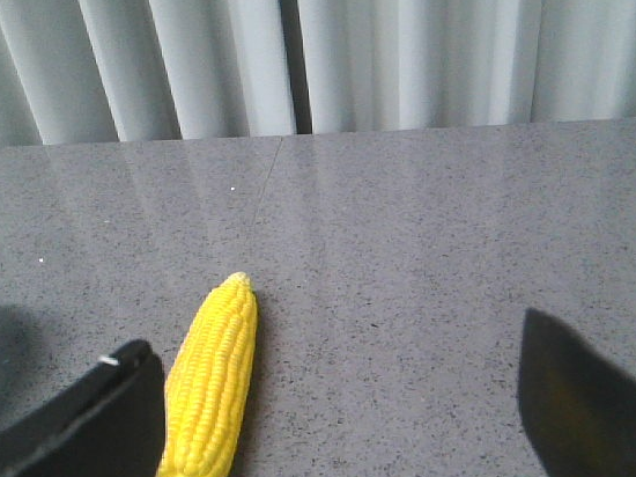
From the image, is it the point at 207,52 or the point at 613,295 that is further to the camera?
the point at 207,52

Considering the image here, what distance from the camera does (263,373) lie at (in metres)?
0.402

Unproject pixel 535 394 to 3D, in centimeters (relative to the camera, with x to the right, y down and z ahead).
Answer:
(4.2, 3.0, 10.9)

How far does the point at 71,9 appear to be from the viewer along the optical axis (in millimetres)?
697

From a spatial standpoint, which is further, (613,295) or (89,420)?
(613,295)

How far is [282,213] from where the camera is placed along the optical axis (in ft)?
1.899

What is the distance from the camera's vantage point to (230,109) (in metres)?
0.757

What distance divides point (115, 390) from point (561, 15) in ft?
2.277

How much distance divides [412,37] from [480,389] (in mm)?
438

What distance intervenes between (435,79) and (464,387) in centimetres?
43.4

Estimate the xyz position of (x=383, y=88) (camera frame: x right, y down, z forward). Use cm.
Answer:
(8.2, -18.8, 71.0)

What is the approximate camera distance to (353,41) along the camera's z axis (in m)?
0.685

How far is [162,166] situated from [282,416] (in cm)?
41.6

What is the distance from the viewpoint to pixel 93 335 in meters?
0.449

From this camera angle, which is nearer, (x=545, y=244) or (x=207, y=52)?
(x=545, y=244)

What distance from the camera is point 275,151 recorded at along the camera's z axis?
0.704 meters

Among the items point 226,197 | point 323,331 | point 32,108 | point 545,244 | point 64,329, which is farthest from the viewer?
point 32,108

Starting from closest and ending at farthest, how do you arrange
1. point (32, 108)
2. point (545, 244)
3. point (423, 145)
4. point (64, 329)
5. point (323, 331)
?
point (323, 331) → point (64, 329) → point (545, 244) → point (423, 145) → point (32, 108)

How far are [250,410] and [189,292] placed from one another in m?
0.143

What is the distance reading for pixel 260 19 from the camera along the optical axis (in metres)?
0.660

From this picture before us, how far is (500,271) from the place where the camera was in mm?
469

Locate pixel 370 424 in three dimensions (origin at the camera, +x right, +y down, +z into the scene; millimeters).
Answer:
(33, 115, 358)

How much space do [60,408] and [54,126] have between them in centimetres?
76.6
